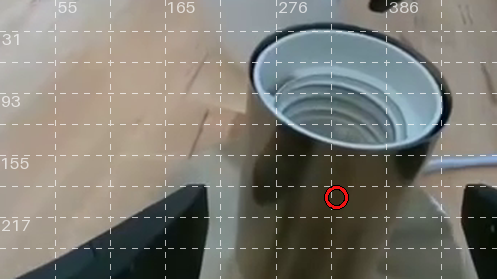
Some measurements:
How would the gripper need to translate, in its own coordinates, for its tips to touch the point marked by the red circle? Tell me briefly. 1 millimeter to the left, 6 millimeters up and 5 millimeters back, relative to the hand.
